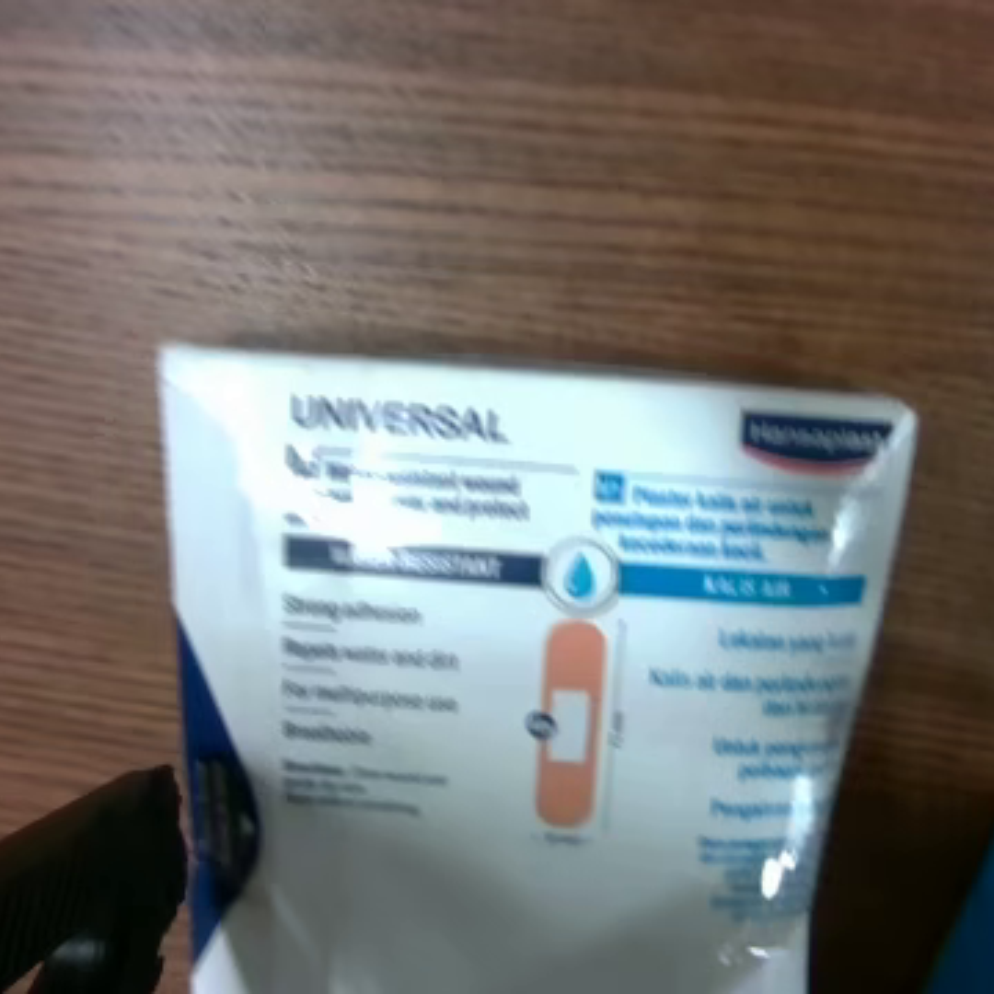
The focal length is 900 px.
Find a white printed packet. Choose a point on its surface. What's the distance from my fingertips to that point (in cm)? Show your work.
Where the fingertips would meet: pixel (612, 816), depth ≈ 9.5 cm
White printed packet: pixel (528, 575), depth ≈ 9.5 cm
Ahead = object depth - fingertip depth = 9.5 - 9.5 = 0.0 cm
Right of the fingertips ≈ -0.9 cm
Down from the fingertips ≈ -2.6 cm
Total distance = √(ahead² + right² + down²) = √(0.0² + (-0.9)² + (-2.6)²) = 2.8 cm
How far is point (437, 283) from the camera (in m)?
0.13
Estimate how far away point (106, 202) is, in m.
0.12
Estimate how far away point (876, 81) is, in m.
0.12
